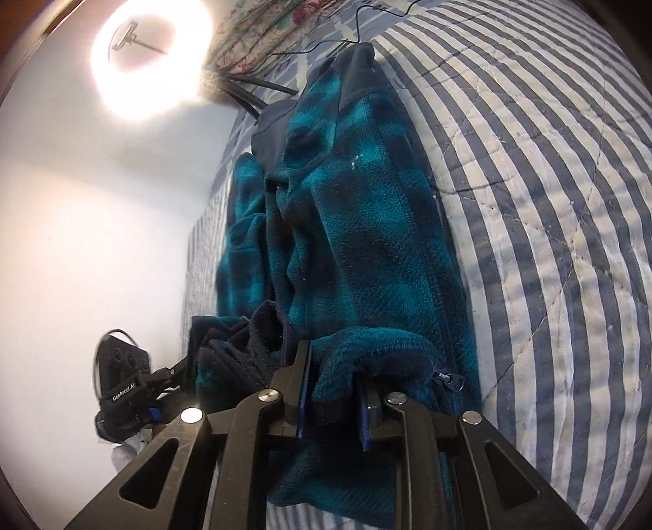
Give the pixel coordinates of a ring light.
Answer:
[150, 61]

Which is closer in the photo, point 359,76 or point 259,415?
point 259,415

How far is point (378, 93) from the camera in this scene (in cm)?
15.1

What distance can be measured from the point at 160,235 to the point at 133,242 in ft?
0.268

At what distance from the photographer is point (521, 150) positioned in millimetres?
99

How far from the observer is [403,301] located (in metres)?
0.127

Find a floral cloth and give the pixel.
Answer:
(277, 24)

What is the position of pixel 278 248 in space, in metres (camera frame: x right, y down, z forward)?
(-0.042, -0.027, 0.220)

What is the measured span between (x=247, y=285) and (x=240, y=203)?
5.03 inches

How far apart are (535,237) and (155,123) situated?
979mm

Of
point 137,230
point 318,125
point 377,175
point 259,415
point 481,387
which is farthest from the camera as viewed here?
point 137,230

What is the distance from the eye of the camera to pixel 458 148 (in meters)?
0.133

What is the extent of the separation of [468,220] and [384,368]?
0.314 ft

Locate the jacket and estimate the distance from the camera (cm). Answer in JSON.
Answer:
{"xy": [366, 244], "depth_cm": 14.1}

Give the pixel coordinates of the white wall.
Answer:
(102,203)

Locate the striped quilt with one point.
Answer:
(549, 203)

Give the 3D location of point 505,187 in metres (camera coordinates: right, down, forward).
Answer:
(0.101, -0.052, 0.108)

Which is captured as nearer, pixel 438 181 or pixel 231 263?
pixel 438 181

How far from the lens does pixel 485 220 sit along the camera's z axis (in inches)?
4.55

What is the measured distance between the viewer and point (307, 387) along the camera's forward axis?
87mm

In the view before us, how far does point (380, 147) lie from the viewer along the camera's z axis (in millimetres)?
142

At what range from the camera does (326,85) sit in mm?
206
